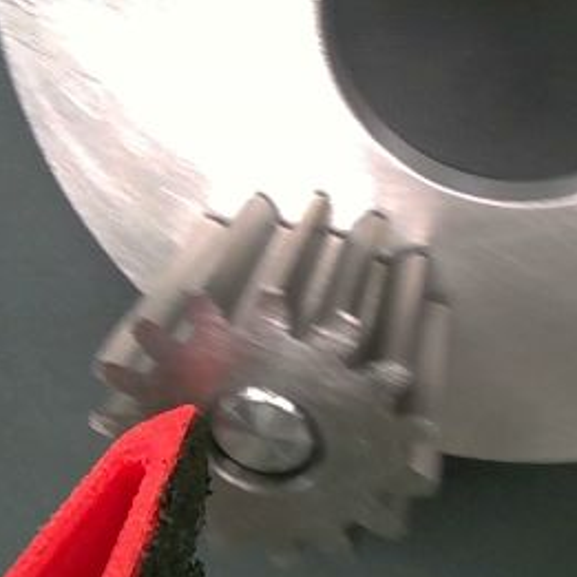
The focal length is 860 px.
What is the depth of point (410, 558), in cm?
15.4
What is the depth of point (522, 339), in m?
0.125
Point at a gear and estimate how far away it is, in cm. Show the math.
Position in the image: (306, 332)
Edge pixels: (168, 270), (433, 487)
Apparent span = sqrt((433 - 168)^2 + (487 - 270)^2) = 343 px
Physical span ≈ 4.1 cm
Distance from the camera = focal length * physical span / apparent span = 860 * 4.1 / 343 = 10.3 cm
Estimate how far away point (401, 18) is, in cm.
11.2
